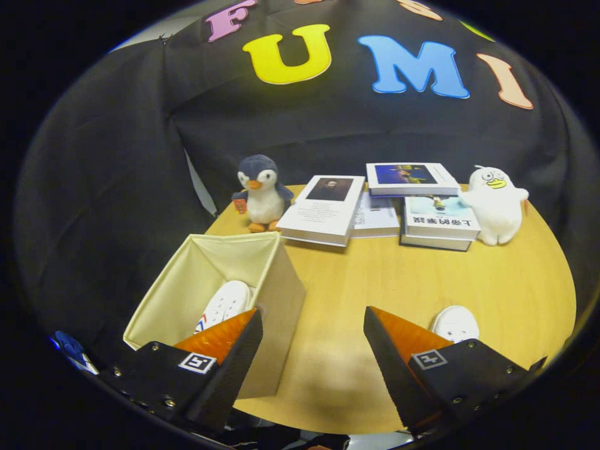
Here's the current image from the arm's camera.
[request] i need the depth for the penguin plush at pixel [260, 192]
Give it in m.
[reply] 0.514m
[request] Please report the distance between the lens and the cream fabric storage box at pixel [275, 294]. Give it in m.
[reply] 0.256m
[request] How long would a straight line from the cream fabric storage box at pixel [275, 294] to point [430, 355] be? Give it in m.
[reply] 0.220m
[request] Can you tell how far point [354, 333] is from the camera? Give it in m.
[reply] 0.293m
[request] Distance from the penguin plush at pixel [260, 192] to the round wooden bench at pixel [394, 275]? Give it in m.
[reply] 0.384m
